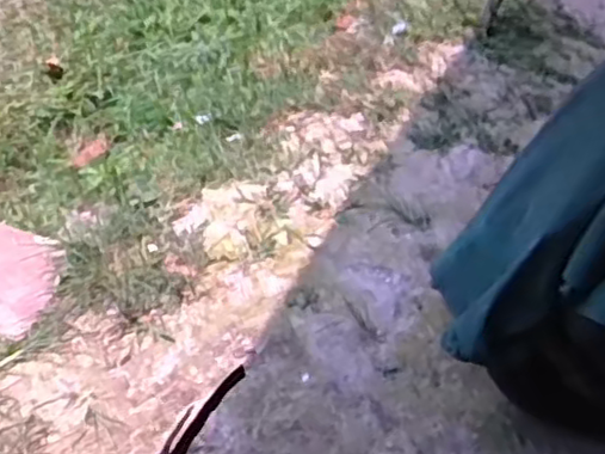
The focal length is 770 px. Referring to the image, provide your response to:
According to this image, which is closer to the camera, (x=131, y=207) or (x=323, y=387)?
(x=323, y=387)

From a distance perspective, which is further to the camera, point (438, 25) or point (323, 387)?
point (438, 25)

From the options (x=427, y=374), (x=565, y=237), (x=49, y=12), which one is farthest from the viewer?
(x=49, y=12)

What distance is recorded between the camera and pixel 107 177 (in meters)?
1.97

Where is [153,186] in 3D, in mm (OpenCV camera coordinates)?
(-382, -102, 1939)

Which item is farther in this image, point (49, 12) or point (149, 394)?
point (49, 12)

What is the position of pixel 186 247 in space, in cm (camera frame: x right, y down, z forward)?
(-27.6, 4.9, 180.6)

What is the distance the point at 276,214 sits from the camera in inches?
75.47

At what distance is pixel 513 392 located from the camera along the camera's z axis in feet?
5.42

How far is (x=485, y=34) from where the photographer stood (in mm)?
2535

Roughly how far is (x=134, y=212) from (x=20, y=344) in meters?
0.43

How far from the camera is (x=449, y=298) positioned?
1.63m

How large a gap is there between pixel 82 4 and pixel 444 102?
1.20m

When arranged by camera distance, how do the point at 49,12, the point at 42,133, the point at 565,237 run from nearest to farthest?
1. the point at 565,237
2. the point at 42,133
3. the point at 49,12

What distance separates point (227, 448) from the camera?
154.8 cm

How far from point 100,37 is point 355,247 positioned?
1.12 meters

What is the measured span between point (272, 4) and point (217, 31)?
1.017 ft

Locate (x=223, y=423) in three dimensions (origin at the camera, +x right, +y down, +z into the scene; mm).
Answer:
(-164, 404, 1575)

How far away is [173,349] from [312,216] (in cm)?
50.8

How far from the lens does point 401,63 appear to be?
2357 millimetres

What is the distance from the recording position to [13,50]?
228.5 centimetres

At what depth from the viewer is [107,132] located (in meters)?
2.23

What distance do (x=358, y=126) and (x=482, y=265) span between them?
29.75 inches
